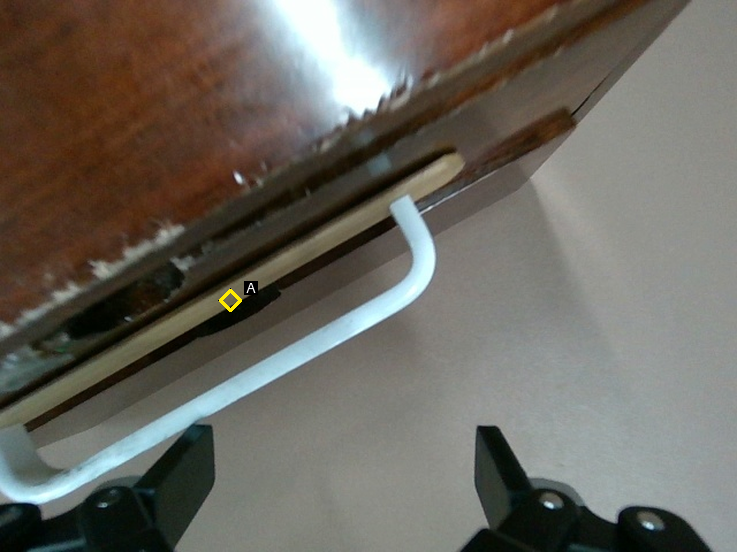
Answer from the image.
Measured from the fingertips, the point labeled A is 3 in away.
